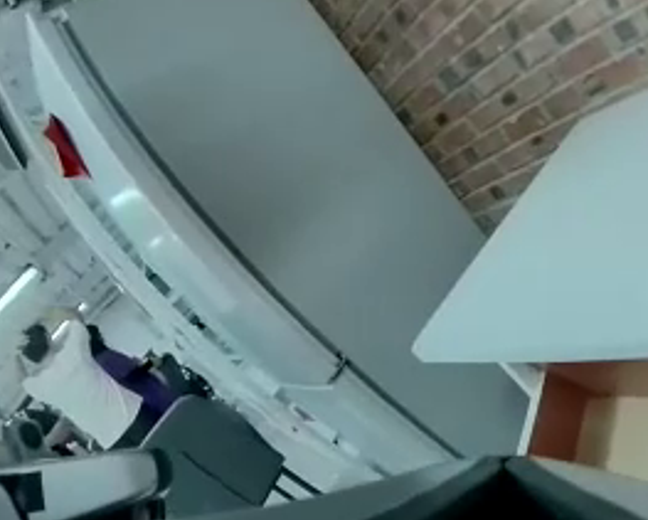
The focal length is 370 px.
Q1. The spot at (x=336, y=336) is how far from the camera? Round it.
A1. 0.70 meters

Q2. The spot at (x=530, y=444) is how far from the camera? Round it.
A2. 0.33 meters

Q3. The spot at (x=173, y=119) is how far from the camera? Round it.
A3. 0.68 meters

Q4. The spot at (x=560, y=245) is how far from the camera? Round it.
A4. 0.30 meters

